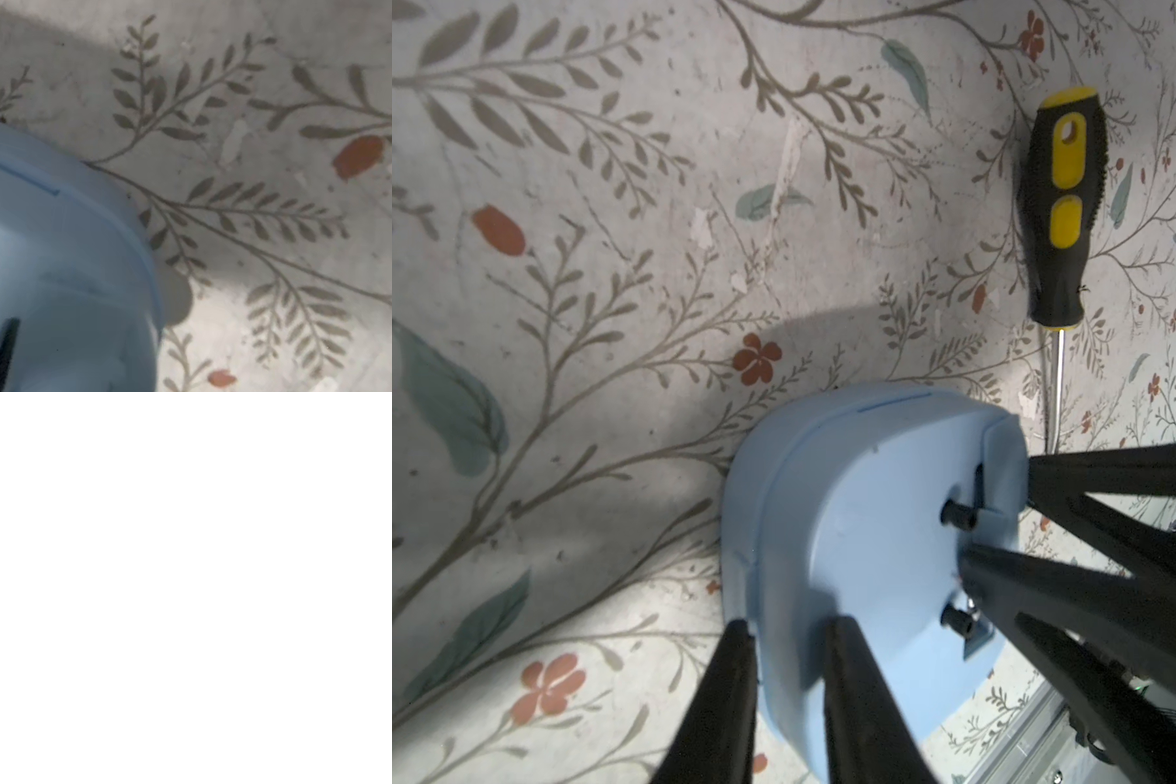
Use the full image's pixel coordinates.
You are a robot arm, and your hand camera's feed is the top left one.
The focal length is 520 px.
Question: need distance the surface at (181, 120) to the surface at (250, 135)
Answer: 1.5 centimeters

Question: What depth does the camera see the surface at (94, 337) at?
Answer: 8.6 centimeters

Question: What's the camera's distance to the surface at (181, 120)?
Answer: 11.7 centimeters

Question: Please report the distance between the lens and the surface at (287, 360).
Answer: 14.3 centimeters

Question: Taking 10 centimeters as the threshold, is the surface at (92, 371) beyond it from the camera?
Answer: No

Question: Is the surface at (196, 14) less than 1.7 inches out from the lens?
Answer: No

